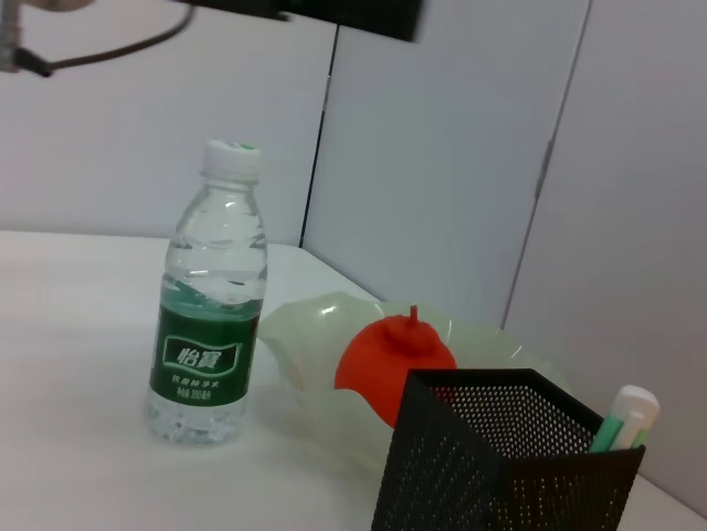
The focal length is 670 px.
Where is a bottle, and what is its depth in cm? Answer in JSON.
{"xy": [211, 314], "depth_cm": 37.8}
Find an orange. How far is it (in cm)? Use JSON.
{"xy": [397, 358], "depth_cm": 45.9}
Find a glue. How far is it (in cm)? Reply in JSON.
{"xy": [626, 416], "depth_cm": 26.0}
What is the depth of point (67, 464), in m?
0.364
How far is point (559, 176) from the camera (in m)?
0.547
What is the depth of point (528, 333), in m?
0.570
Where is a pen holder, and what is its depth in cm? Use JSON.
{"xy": [492, 465], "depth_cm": 23.7}
